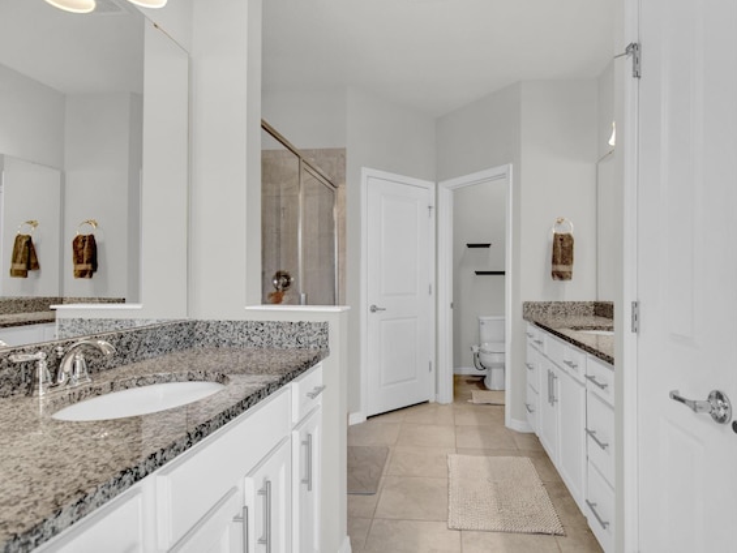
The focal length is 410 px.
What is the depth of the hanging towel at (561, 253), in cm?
317.0
